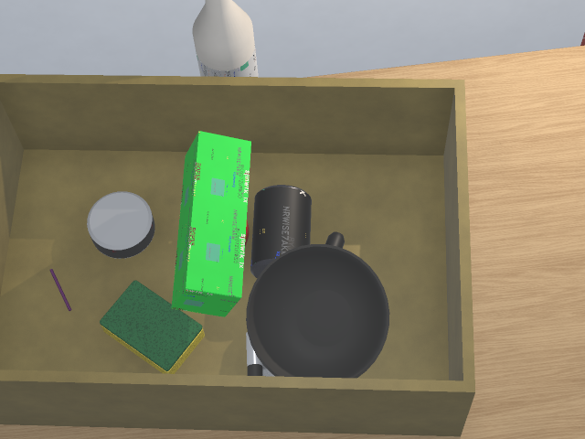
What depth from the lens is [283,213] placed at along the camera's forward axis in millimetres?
1462

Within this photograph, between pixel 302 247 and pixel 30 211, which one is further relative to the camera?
pixel 30 211

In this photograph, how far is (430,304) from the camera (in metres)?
1.480

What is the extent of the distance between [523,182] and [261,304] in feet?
1.368

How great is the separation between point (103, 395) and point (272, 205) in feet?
1.072

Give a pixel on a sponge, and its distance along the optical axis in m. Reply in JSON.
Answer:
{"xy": [152, 328], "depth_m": 1.444}

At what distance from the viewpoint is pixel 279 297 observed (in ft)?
4.556

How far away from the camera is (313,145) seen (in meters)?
1.565

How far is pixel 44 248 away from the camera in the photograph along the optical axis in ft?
5.034

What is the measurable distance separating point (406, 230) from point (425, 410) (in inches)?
11.50

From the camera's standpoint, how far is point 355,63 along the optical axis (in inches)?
86.17

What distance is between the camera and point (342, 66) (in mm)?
2192

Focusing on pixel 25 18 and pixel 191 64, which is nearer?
pixel 25 18

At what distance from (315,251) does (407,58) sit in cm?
91.7

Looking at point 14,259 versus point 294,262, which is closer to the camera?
point 294,262

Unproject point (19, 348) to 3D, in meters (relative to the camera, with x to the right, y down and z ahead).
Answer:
(-0.345, 0.163, 1.472)

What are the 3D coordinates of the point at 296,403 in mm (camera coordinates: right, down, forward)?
(5, 208, 1313)

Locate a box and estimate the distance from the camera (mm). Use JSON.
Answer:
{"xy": [212, 225], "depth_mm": 1371}

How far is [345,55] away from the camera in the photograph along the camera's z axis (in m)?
2.161
